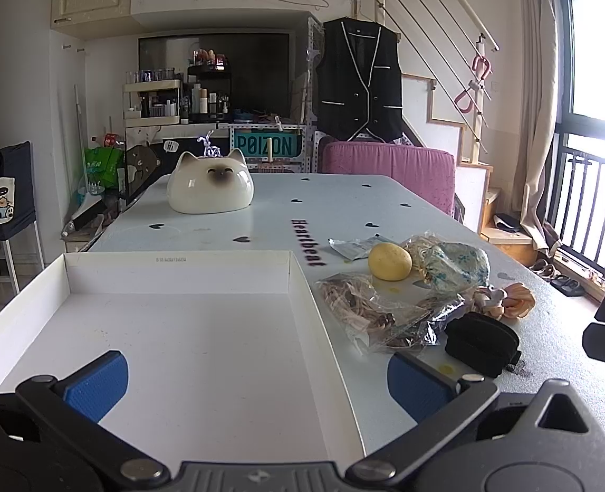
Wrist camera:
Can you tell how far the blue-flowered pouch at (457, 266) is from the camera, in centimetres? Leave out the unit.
45.4

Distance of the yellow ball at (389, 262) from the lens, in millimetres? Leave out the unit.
491

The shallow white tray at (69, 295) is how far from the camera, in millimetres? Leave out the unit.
398

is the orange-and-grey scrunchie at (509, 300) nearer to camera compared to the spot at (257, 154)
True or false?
true

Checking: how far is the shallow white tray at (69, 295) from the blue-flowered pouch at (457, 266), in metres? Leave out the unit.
0.463

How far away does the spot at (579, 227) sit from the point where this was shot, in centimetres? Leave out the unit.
233.8

